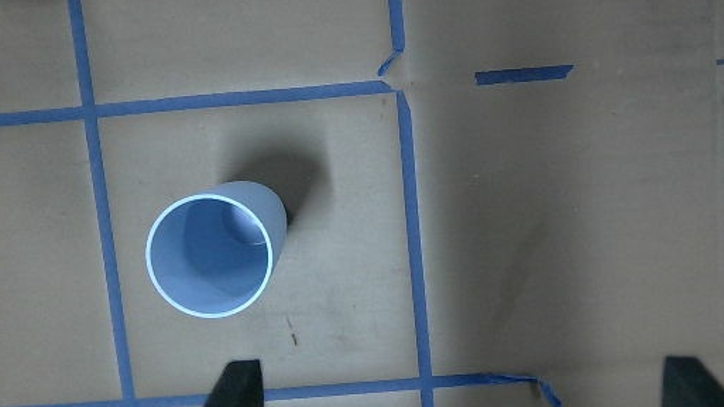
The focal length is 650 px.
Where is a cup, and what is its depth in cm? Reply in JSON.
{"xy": [212, 246], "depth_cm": 48.6}
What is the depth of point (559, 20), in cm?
49.0
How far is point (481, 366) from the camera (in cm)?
52.3
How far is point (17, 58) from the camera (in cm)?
49.5
